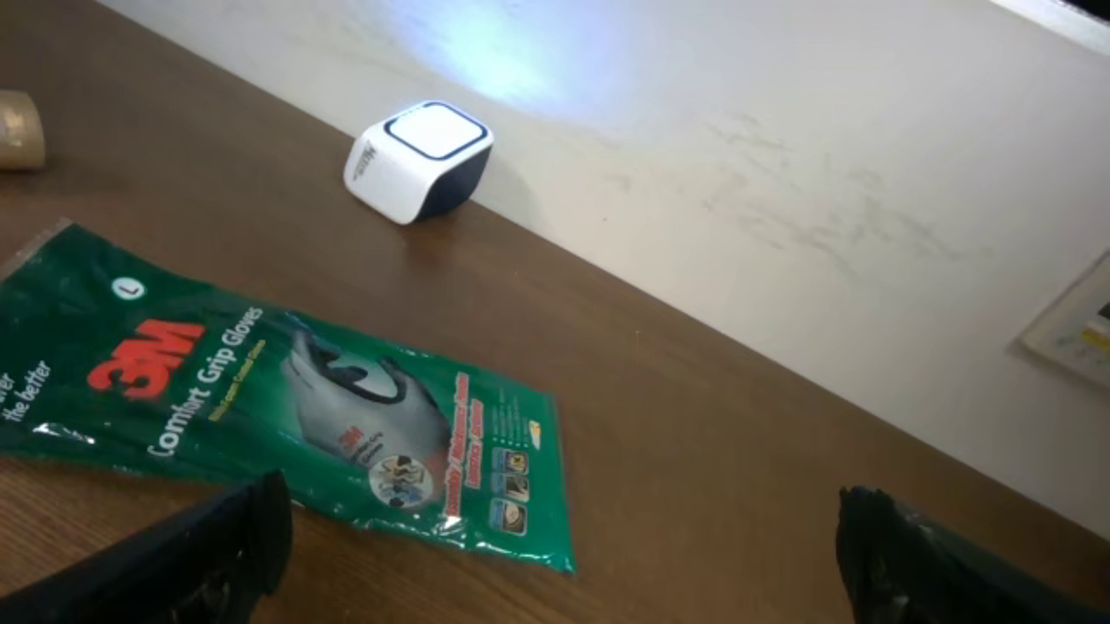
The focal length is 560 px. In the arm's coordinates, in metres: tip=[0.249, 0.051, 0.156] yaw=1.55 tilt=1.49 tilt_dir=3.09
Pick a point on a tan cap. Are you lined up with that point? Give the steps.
Tan cap: at (25, 148)
Spot straight below the gripper: below the image
Error right in the image ≈ -0.305 m
Error up in the image ≈ 0.288 m
Image right, in the arm's axes = (cos(yaw), sin(yaw)) = (cos(1.55), sin(1.55)) = (0.021, 1.000)
Image up, in the arm's axes = (-sin(yaw), cos(yaw)) = (-1.000, 0.021)
Move = error right × image right + error up × image up = -0.305 × (0.021, 1.000) + 0.288 × (-1.000, 0.021) = (-0.294, -0.299) m
Goal = tip + move = (0.249, 0.051) + (-0.294, -0.299) = (-0.045, -0.248) m
Distance to move = √((-0.294)² + (-0.299)²) = 0.419 m
Lined up (within 0.02 m)? 0.419 ≥ 0.02, so no
